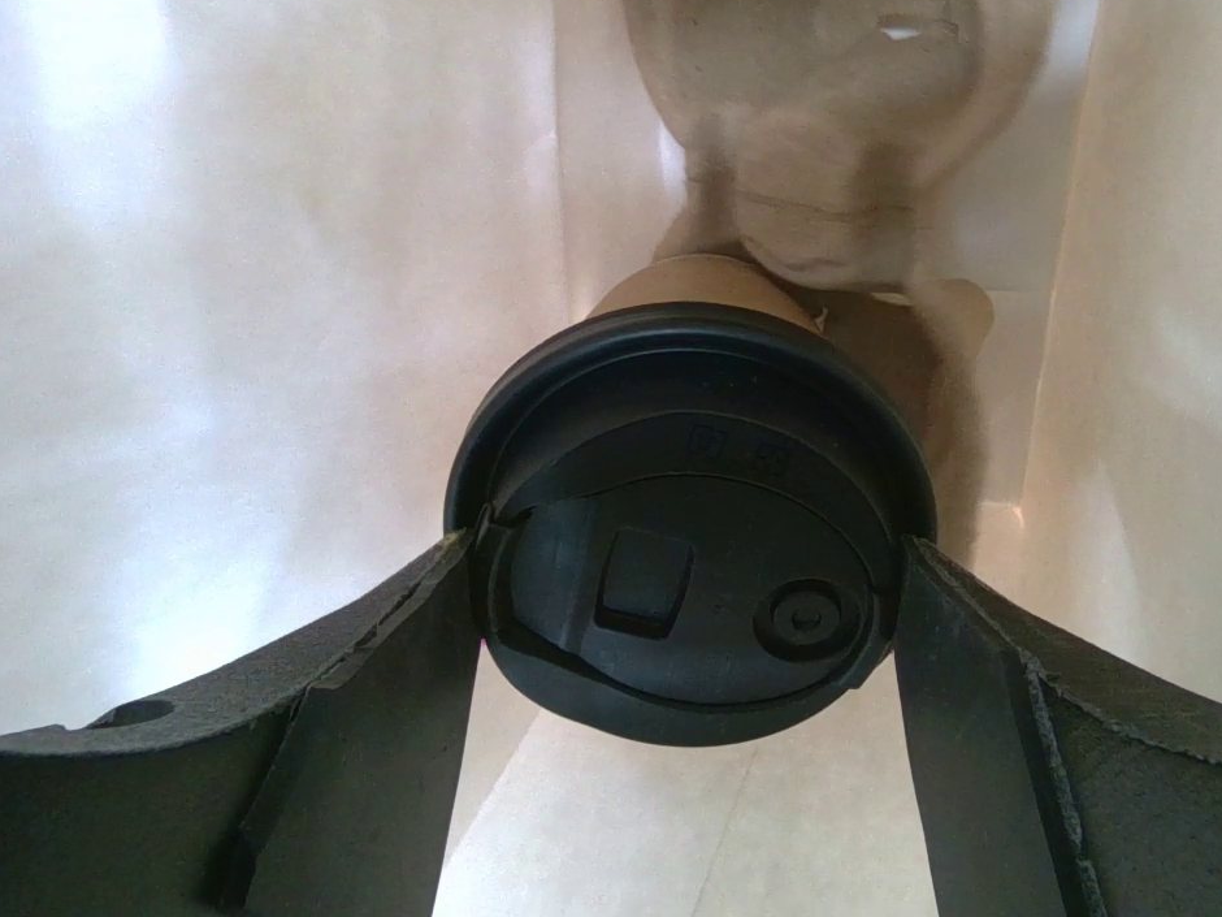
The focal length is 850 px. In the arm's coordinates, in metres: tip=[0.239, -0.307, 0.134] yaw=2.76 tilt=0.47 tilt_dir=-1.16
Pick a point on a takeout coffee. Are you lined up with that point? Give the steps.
Takeout coffee: pixel (693, 518)
Going straight down, the gripper lands at: (692, 564)
Error right in the picture ≈ 0.003 m
Error up in the picture ≈ 0.016 m
Picture right, in the arm's axes = (cos(yaw), sin(yaw)) = (cos(2.76), sin(2.76)) = (-0.928, 0.372)
Picture up, in the arm's axes = (-sin(yaw), cos(yaw)) = (-0.372, -0.928)
Move = error right × picture right + error up × picture up = 0.003 × (-0.928, 0.372) + 0.016 × (-0.372, -0.928) = (-0.009, -0.014) m
Target = tip + move = (0.239, -0.307) + (-0.009, -0.014) = (0.230, -0.321) m
Distance to move = √((-0.009)² + (-0.014)²) = 0.017 m
Lined up (within 0.02 m)? 0.017 < 0.02, so yes
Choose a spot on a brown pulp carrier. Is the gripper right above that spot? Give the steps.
Brown pulp carrier: pixel (830, 117)
Going straight down, the gripper lands at: (692, 564)
Error right in the picture ≈ -0.007 m, after correcting for the viewing angle (in raw pixels, the point is right of the landing spot)
Error up in the picture ≈ 0.055 m
Picture right, in the arm's axes = (cos(yaw), sin(yaw)) = (cos(2.76), sin(2.76)) = (-0.928, 0.372)
Picture up, in the arm's axes = (-sin(yaw), cos(yaw)) = (-0.372, -0.928)
Move = error right × picture right + error up × picture up = -0.007 × (-0.928, 0.372) + 0.055 × (-0.372, -0.928) = (-0.014, -0.054) m
Target = tip + move = (0.239, -0.307) + (-0.014, -0.054) = (0.225, -0.361) m
Distance to move = √((-0.014)² + (-0.054)²) = 0.056 m
Lined up (within 0.02 m)? 0.056 ≥ 0.02, so no
